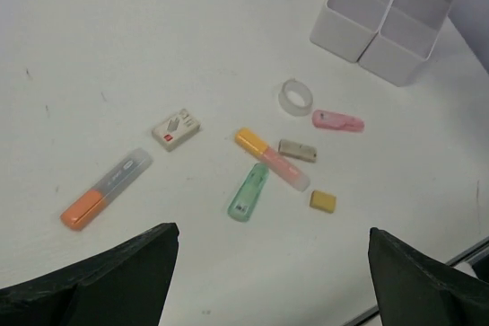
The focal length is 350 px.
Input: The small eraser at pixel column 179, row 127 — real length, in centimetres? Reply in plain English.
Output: It's 5.6 cm long.
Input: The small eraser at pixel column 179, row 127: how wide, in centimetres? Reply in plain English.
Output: Something like 3.5 cm.
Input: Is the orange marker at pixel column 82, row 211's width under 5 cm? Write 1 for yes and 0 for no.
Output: 1
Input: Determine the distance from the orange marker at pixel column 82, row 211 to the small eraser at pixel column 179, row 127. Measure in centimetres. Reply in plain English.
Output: ~14.9 cm
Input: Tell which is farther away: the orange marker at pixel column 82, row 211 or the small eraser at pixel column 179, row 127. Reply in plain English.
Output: I think the small eraser.
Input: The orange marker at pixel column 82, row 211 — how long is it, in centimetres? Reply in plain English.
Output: It measures roughly 11.7 cm.
